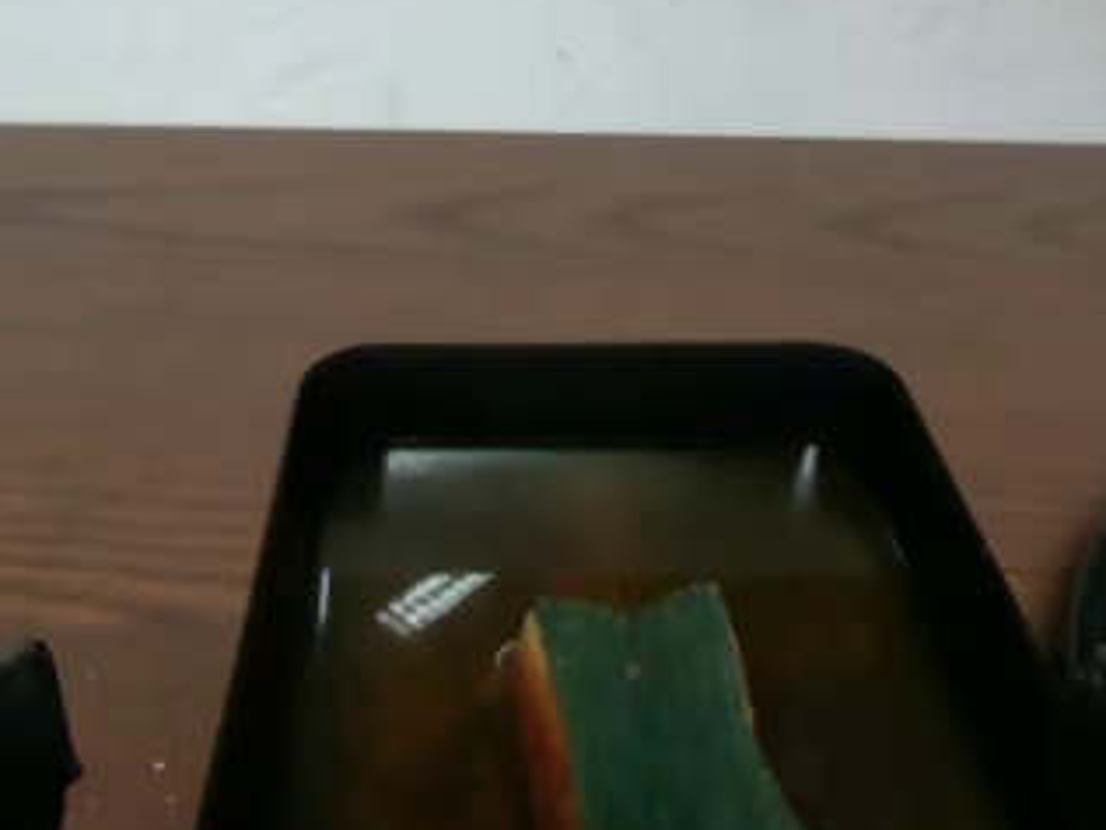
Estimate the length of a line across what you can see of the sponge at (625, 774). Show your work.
True size ≈ 5.1 cm
Edges: (532, 790), (760, 753)
Size in the image = √((760 − 532)² + (790 − 753)²) = 231 px
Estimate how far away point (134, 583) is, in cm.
32.6
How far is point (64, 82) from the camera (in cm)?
59.6
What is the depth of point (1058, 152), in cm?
60.4
